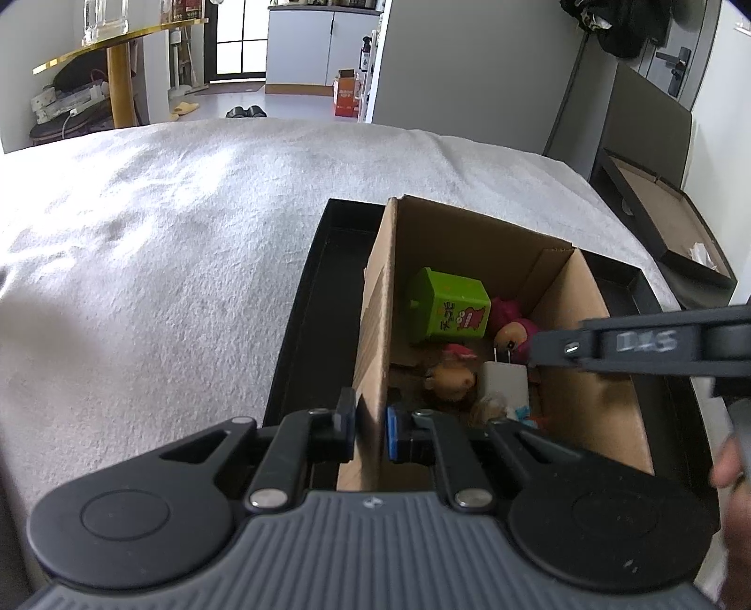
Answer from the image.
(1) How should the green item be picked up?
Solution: Grip its sides gently and lift straight up.
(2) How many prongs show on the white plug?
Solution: Two.
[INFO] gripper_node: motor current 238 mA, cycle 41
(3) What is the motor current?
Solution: 238 mA.
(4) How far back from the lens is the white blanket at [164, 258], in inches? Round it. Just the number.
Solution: 12
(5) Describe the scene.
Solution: An open cardboard box holding a few small items, including toy-like figures, sits on a black tray. The tray rests on a surface covered with pale fabric, with a gripper in the foreground. A room with pale cabinets is visible behind.
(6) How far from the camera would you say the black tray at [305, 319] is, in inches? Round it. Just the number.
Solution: 11
